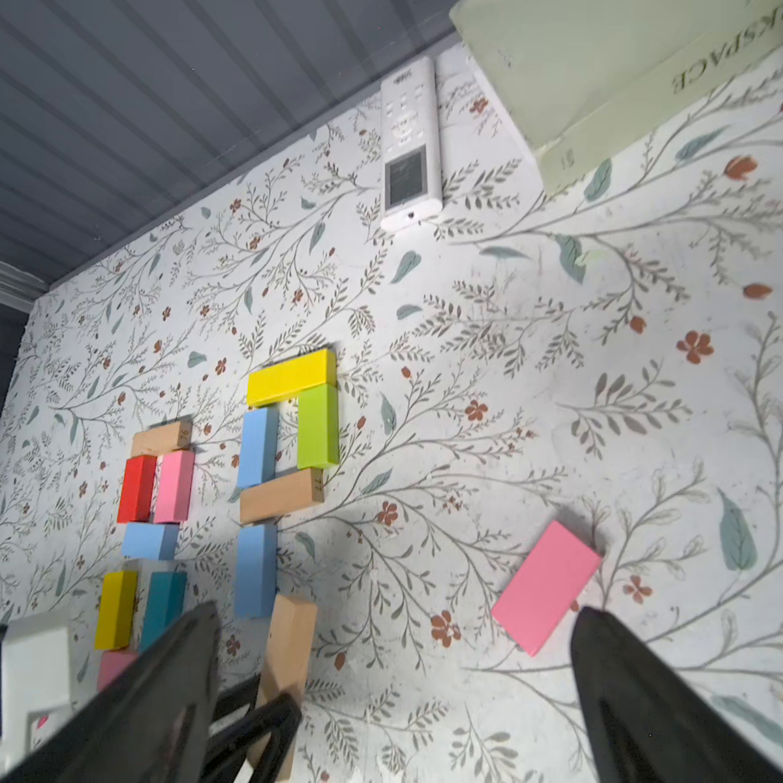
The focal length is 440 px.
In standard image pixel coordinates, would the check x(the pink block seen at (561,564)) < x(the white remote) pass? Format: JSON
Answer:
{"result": "no"}
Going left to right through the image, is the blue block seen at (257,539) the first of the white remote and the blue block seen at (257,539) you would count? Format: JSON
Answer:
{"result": "yes"}
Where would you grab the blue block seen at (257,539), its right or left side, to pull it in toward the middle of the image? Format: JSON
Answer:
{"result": "right"}
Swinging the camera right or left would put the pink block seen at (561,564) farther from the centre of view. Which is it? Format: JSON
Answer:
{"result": "left"}
